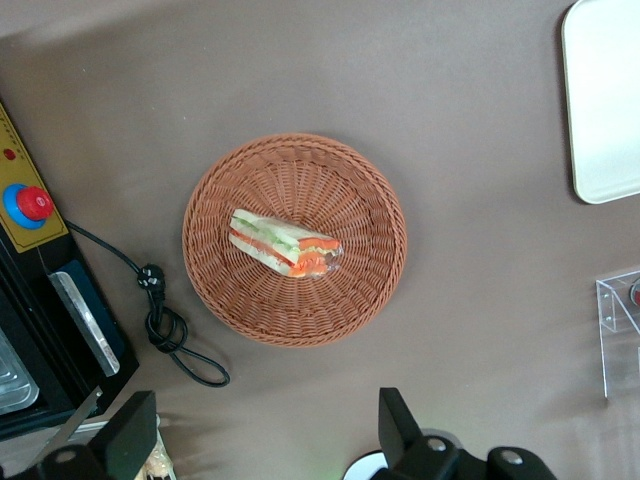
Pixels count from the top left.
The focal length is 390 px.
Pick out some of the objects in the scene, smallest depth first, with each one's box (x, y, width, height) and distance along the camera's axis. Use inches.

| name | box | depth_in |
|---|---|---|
| wrapped sandwich | [229, 209, 114, 69] | 17.2 |
| black toaster oven | [0, 105, 138, 335] | 18.4 |
| white tray | [563, 0, 77, 204] | 19.3 |
| brown wicker basket | [183, 133, 224, 214] | 20.7 |
| clear acrylic stand | [596, 271, 44, 127] | 24.1 |

